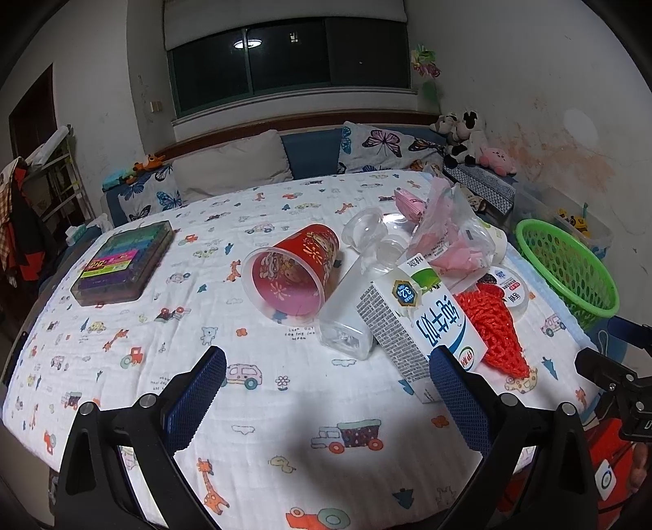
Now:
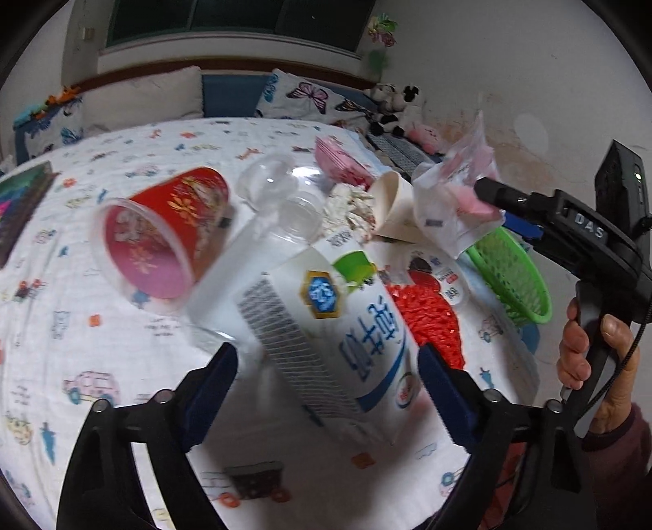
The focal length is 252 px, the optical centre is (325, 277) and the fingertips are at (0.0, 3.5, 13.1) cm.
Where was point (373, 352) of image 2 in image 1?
[440, 329]
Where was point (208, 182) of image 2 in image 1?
[323, 235]
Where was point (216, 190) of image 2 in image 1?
[330, 240]
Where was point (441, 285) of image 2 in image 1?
[504, 292]
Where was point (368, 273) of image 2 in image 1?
[436, 281]
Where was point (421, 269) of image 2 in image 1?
[487, 282]
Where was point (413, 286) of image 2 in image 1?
[474, 292]
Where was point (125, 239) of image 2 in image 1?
[266, 276]
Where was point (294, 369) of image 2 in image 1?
[391, 342]
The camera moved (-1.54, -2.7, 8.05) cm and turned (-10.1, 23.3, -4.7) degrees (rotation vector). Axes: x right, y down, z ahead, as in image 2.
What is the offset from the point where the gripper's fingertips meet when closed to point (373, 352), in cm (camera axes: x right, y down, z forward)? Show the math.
Match in image 1: (440, 329)
Lens distortion: too large to triangulate
Depth by eye ~ 11.9 cm
Right of the camera ~ 2.4 cm
Down from the camera ~ 3.7 cm
Offset = (right, down, depth) - fingertips = (2.4, 3.7, 11.9) - (0.0, 3.5, 13.1) = (2.4, 0.2, -1.2) cm
If I closed now, would that point be between the fingertips? maybe
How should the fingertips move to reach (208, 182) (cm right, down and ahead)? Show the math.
Match in image 1: (323, 235)
Lens distortion: too large to triangulate
Depth by eye ~ 18.0 cm
Right of the camera ~ -9.6 cm
Down from the camera ~ -7.8 cm
Offset = (right, down, depth) - fingertips = (-9.6, -7.8, 18.0) - (0.0, 3.5, 13.1) = (-9.6, -11.3, 4.9) cm
If I closed now, would that point be between the fingertips? no
